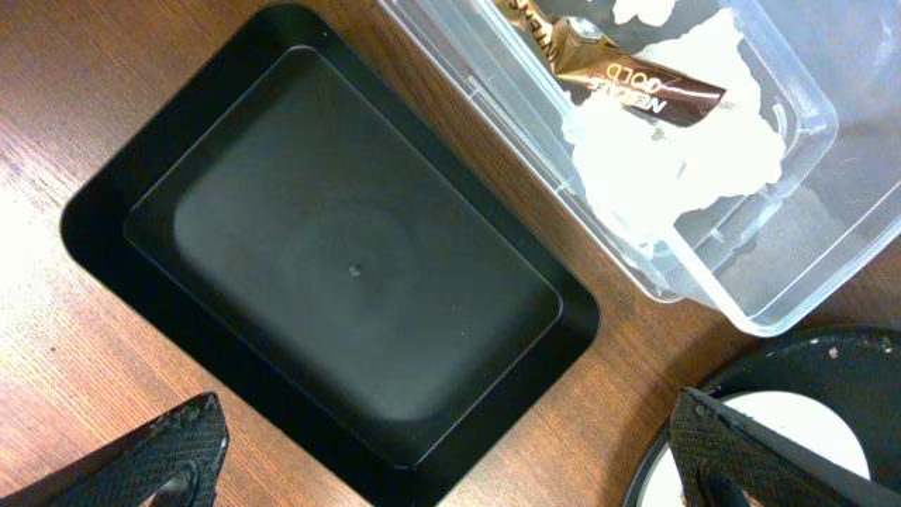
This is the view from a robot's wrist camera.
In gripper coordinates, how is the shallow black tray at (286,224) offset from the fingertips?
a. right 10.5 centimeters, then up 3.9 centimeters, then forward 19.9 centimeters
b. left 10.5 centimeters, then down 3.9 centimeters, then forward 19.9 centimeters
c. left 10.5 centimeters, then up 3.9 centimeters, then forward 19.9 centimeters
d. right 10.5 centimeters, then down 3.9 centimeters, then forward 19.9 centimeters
b
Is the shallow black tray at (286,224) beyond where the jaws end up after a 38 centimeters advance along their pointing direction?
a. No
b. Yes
a
